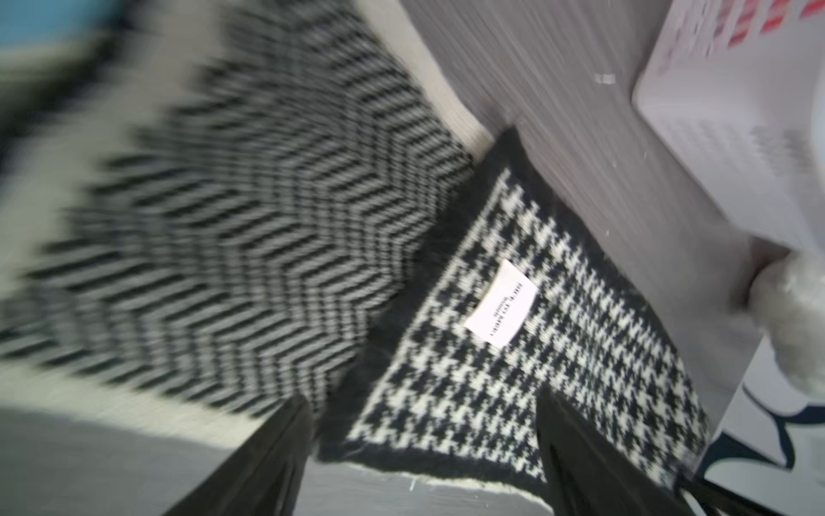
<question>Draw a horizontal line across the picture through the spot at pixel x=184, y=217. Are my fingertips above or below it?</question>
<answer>below</answer>
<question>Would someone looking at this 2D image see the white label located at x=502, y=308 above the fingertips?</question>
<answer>yep</answer>
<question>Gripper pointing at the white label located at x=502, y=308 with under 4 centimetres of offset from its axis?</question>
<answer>nope</answer>
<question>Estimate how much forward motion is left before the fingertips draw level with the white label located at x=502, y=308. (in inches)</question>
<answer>4</answer>
